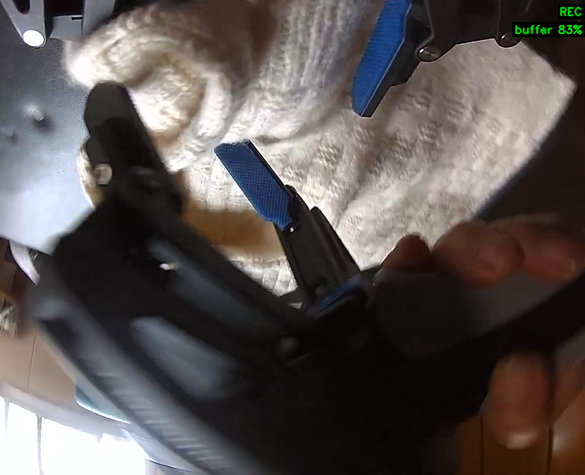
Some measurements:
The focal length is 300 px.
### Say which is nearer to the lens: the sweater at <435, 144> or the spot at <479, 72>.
the spot at <479, 72>

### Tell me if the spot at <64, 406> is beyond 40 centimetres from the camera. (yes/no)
yes

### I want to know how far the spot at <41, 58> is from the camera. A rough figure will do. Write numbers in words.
fifteen centimetres

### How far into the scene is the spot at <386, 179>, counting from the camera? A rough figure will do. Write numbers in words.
twenty-three centimetres

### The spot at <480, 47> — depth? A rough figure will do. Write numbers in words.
fourteen centimetres

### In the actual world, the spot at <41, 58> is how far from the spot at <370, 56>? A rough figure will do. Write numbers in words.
twenty-six centimetres

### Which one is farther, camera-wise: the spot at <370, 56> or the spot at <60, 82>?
the spot at <60, 82>

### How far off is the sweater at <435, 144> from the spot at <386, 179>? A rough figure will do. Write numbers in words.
five centimetres

